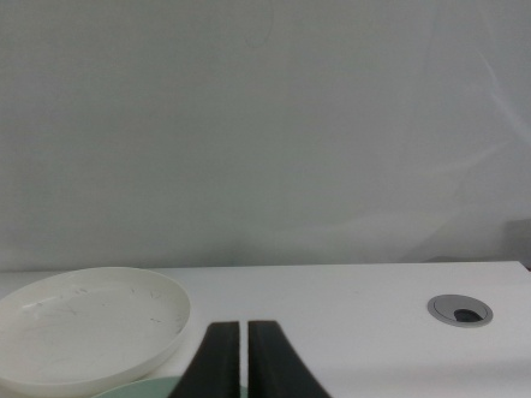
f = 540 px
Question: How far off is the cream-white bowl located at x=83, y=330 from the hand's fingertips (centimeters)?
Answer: Around 39 cm.

